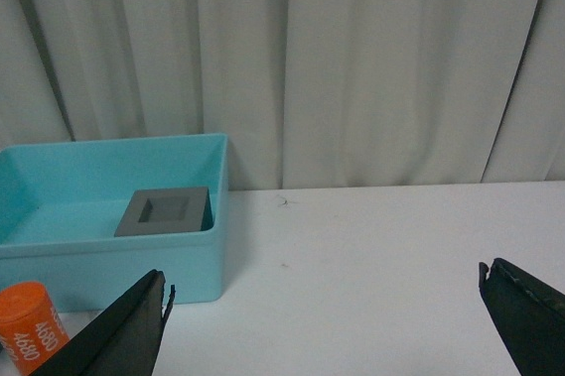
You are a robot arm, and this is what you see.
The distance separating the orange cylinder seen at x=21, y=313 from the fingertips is 12.4 in.
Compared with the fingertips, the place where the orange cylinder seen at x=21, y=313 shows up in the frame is lower.
